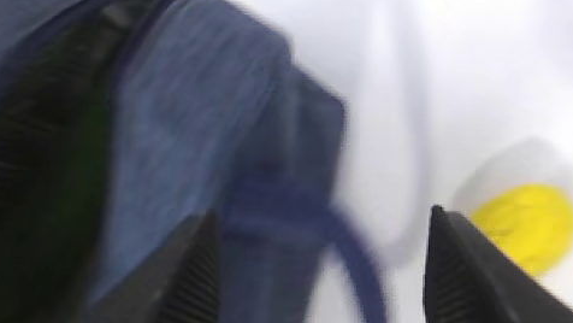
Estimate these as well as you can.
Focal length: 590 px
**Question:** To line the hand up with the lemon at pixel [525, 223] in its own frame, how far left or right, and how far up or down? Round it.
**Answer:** right by 11 cm / down by 10 cm

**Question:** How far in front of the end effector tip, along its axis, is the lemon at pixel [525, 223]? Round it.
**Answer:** about 16 cm

